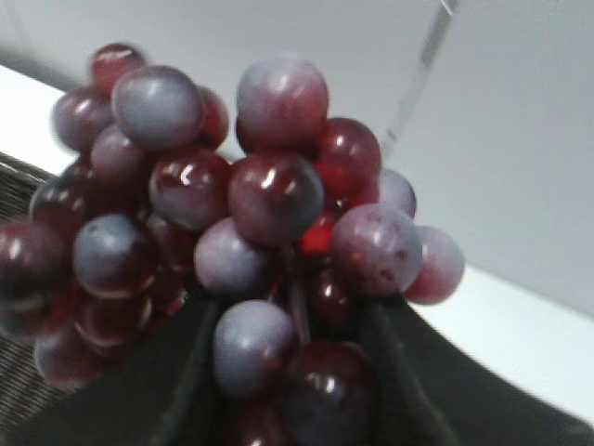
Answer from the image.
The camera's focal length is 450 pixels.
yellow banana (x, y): Not in this picture.
grape position in the image: [242, 214]
